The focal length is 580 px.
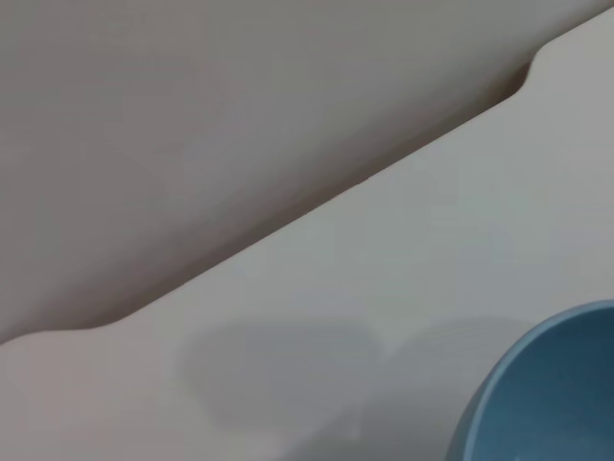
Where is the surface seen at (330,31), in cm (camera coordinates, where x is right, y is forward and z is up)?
(1.6, 31.2, 10.7)

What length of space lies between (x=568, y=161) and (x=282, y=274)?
19.3cm

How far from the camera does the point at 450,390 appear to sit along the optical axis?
29.1 centimetres

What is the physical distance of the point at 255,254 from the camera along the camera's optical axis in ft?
1.129

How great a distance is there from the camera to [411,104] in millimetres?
403

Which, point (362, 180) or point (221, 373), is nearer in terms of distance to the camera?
point (221, 373)

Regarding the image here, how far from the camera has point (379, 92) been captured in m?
0.375

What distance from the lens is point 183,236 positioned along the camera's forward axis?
1.196 ft

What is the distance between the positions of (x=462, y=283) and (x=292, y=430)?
123mm

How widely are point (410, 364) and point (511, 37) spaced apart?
9.99 inches

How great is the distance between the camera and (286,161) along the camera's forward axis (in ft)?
1.215

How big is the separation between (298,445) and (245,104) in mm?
176

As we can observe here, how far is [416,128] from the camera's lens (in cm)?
42.9

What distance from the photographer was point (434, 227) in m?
0.347

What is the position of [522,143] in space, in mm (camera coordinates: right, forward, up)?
(143, 380, 58)

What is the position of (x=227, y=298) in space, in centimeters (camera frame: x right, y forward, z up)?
(-4.1, 32.9, -3.7)

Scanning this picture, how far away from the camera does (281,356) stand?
30.6cm

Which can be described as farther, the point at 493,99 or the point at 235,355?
the point at 493,99

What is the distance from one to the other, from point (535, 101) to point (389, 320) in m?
0.196

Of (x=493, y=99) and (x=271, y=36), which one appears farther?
(x=493, y=99)

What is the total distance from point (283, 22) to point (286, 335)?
160 millimetres
